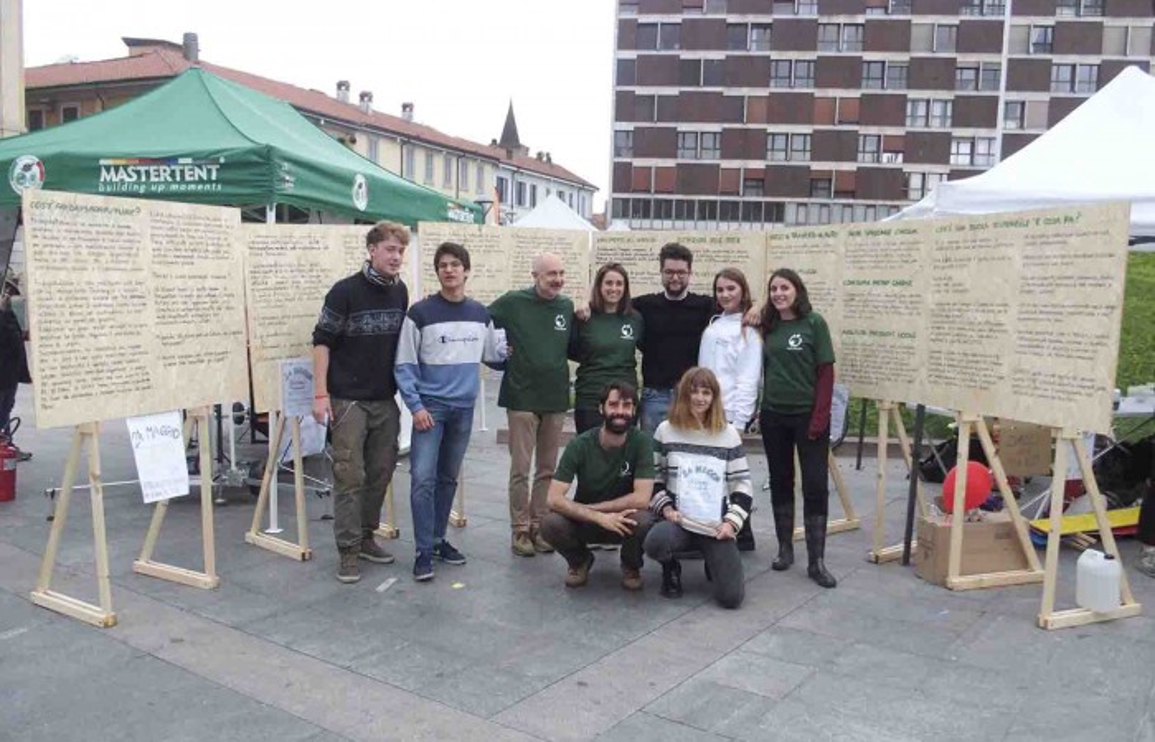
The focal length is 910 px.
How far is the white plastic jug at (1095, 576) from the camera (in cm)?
464.8
